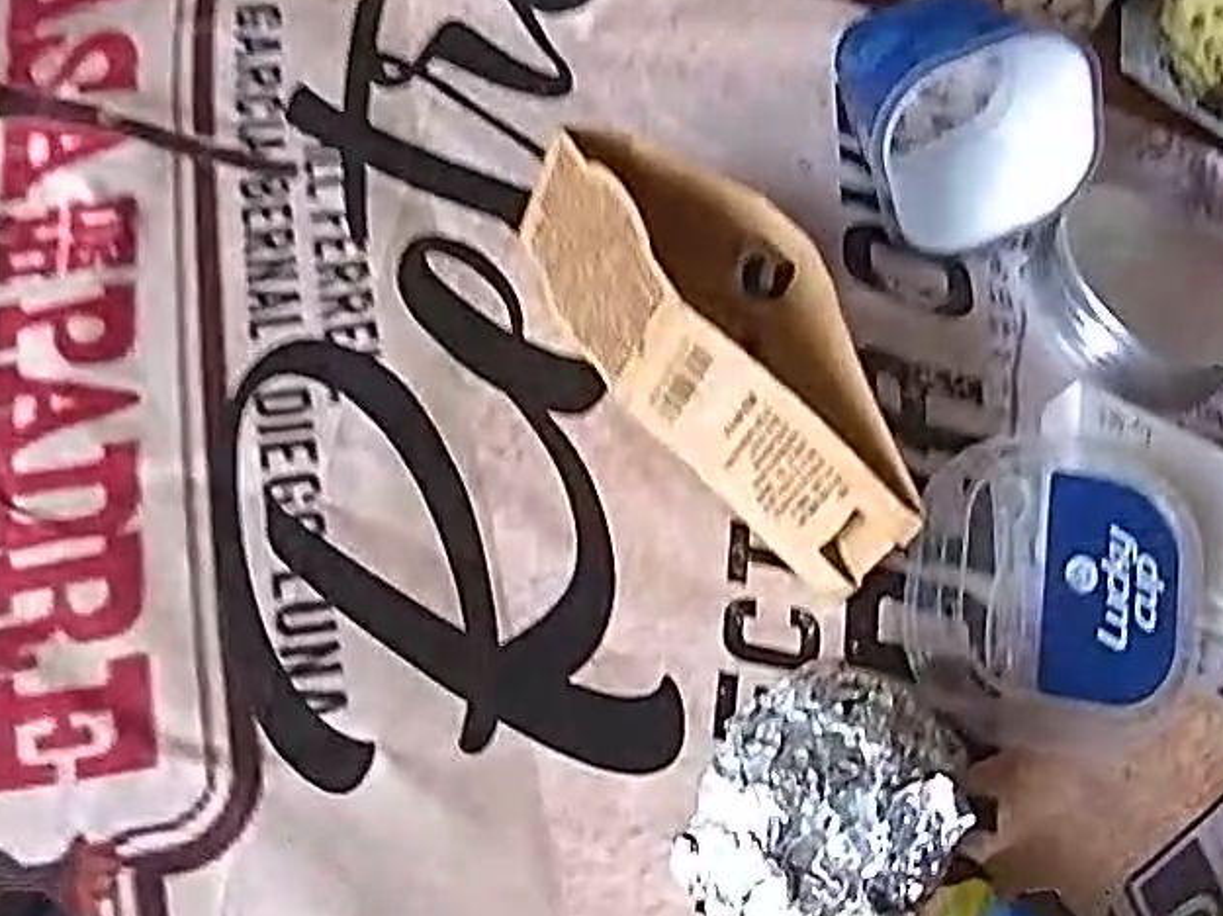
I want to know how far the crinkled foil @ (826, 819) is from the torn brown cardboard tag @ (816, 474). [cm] Roughly 7.4 cm.
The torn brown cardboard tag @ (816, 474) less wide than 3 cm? nope
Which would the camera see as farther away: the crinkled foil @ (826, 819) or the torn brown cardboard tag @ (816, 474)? The torn brown cardboard tag is further.
